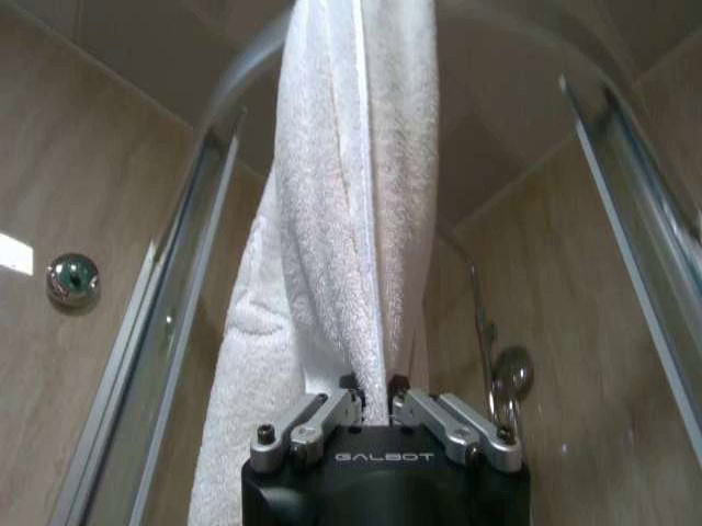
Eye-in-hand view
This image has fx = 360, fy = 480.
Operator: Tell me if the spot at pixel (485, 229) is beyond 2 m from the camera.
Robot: no
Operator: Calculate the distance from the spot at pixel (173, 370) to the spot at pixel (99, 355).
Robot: 0.474 m
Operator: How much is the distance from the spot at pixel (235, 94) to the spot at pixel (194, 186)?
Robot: 0.129 m
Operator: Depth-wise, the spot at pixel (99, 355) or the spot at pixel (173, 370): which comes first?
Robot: the spot at pixel (173, 370)
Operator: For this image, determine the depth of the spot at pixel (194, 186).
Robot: 0.563 m
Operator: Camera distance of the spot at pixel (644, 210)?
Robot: 0.448 m
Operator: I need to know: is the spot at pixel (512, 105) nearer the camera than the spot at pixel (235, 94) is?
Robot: no
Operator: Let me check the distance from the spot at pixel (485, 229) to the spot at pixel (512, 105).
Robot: 0.305 m
